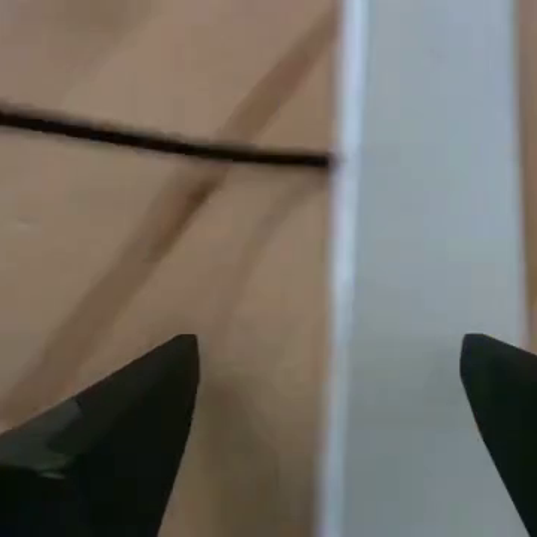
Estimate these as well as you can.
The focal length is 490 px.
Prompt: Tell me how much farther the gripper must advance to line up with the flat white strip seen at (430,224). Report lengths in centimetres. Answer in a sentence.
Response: In the gripper's forward direction, the gap from the tips to the flat white strip seen at (430,224) measures 3.2 centimetres.

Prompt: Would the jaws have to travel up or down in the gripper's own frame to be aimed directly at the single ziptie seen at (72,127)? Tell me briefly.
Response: It's up.

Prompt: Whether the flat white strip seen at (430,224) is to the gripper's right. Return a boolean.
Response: true

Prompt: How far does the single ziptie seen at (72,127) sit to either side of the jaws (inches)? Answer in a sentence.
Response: The off-center distance of the single ziptie seen at (72,127) from the gripper centerline is 2.4 inches left.

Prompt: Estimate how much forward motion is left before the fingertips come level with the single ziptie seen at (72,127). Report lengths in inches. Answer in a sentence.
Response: Along where the gripper points, the separation between its tips and the single ziptie seen at (72,127) is 1.0 inches.

